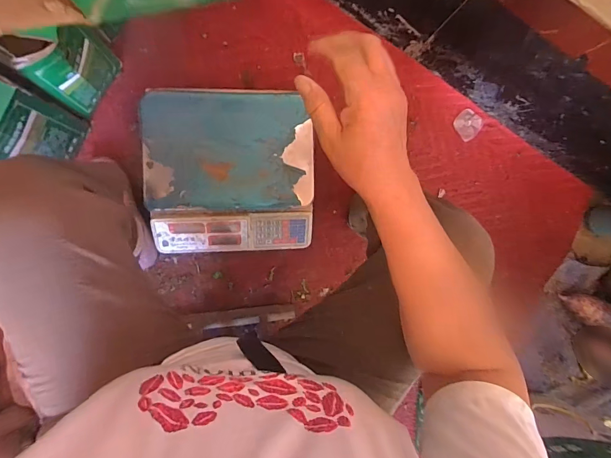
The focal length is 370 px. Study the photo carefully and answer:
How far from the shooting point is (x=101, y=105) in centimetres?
77.7

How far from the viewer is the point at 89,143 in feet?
2.51

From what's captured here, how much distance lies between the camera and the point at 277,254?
0.82 meters

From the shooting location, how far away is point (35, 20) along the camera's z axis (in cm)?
24.8

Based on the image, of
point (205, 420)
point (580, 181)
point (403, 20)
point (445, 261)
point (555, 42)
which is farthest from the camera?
point (580, 181)

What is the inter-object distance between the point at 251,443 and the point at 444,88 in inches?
32.96

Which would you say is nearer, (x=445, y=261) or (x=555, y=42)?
(x=445, y=261)

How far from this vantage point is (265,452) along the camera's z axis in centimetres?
27.0

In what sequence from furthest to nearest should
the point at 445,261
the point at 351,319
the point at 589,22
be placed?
the point at 589,22 > the point at 351,319 > the point at 445,261

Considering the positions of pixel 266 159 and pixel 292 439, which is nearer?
pixel 292 439

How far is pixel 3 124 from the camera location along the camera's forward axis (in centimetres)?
52.7

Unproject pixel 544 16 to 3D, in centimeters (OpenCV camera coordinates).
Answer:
(37.0, -33.0, 57.8)

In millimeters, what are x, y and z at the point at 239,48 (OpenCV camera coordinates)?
(-142, -388, 799)

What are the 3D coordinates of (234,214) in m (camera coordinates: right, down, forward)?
(-0.141, -0.029, 0.741)

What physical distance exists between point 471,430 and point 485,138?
29.66 inches

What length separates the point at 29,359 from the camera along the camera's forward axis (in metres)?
0.37

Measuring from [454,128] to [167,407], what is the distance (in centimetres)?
83.8

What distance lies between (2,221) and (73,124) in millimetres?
463

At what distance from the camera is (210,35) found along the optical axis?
31.01 inches

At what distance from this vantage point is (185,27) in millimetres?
777

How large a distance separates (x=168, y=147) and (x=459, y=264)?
56.7cm

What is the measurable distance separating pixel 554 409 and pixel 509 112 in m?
0.62
